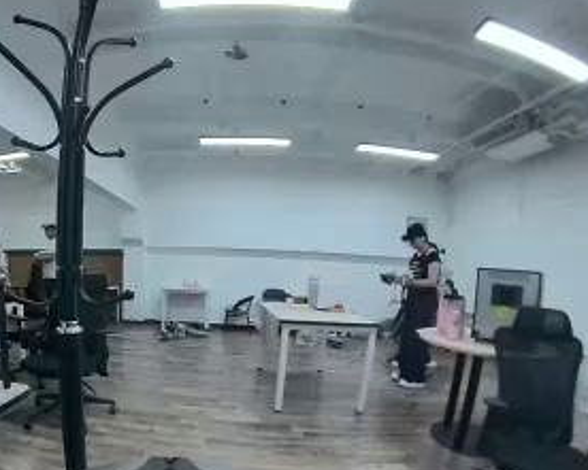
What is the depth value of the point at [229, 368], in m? The estimated depth of the point at [229, 368] from the camera is 3.3 meters.
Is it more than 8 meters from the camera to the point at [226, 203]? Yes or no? no
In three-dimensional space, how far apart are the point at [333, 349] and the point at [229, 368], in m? The actual distance between the point at [333, 349] and the point at [229, 368] is close to 1.9 meters.
